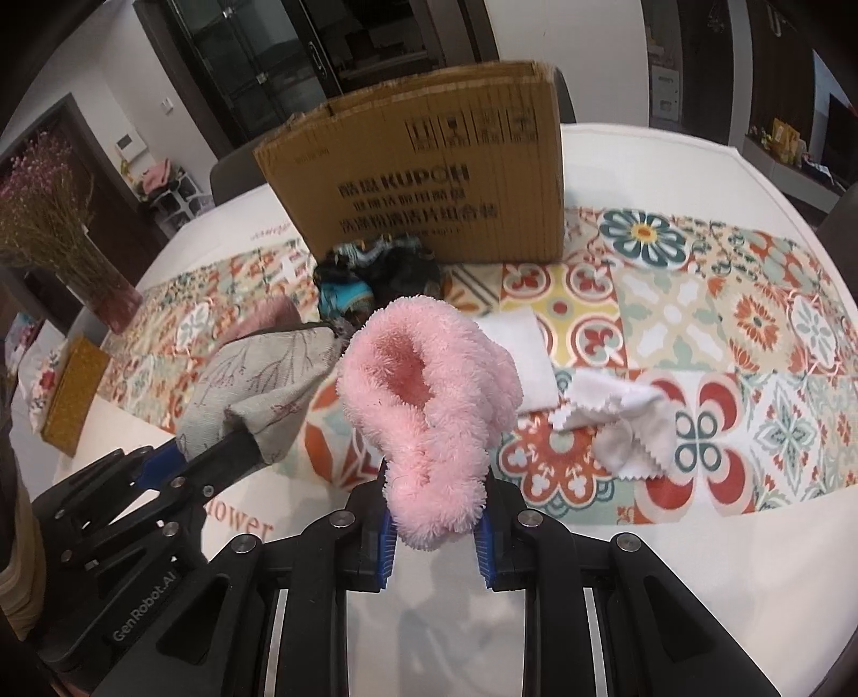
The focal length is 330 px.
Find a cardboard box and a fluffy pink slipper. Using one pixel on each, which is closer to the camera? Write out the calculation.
Cardboard box: at (451, 158), depth ≈ 18.4 cm
Fluffy pink slipper: at (433, 393), depth ≈ 9.4 cm
Depths: 9.4 < 18.4
Answer: fluffy pink slipper
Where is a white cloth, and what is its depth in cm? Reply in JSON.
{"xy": [636, 439], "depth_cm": 15.2}
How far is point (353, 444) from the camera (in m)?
0.214
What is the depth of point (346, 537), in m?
0.071
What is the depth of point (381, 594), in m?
0.158
